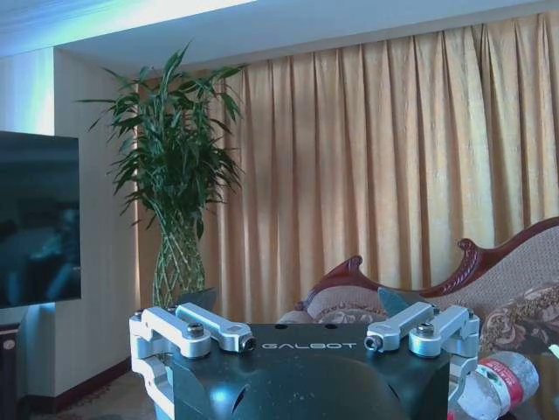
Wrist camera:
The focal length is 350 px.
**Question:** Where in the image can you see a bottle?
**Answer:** (498, 385)

